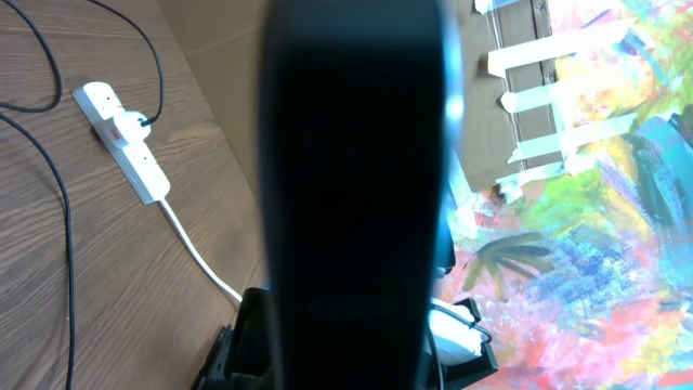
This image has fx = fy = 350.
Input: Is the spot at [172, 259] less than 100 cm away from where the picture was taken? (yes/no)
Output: Yes.
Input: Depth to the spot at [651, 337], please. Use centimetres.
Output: Approximately 119.6 cm.
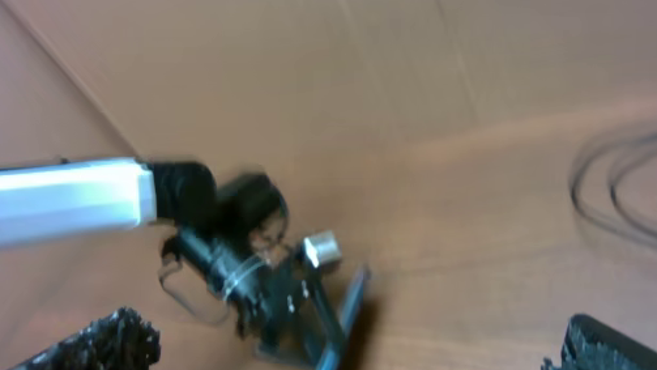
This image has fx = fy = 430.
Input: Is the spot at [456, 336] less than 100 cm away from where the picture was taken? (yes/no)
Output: Yes.
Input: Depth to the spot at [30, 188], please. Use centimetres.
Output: Approximately 34.3 cm.
